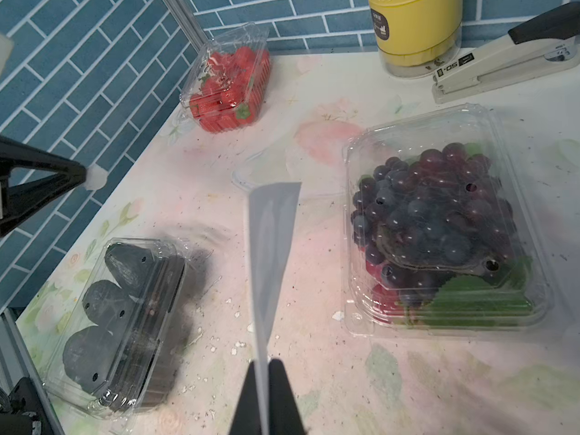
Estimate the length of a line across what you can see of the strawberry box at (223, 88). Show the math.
Physical size: about 23.5 cm
Edge pixels: (211, 132), (243, 25)
Apparent size = sqrt((243 - 211)^2 + (132 - 25)^2) = 112 px
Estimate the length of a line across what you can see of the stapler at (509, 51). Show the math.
Physical size: about 5.9 cm
Edge pixels: (503, 35), (521, 81)
Apparent size = sqrt((521 - 503)^2 + (81 - 35)^2) = 49 px
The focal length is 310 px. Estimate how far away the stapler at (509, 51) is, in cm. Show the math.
Distance = focal length * physical size / apparent size = 310 * 5.9 / 49 = 37.3 cm
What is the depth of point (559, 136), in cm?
33.2
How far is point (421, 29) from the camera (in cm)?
39.4
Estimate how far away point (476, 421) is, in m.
0.25
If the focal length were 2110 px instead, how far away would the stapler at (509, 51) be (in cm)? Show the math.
Distance = focal length * physical size / apparent size = 2110 * 5.9 / 49 = 254.1 cm
